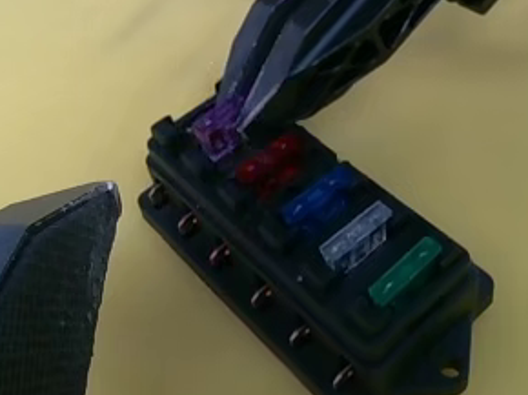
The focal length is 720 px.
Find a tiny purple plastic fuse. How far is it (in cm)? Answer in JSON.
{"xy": [217, 135], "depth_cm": 18.5}
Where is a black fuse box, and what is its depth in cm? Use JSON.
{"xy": [352, 286], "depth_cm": 16.1}
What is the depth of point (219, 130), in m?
0.185
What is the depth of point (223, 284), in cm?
18.6
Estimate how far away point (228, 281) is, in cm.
18.6
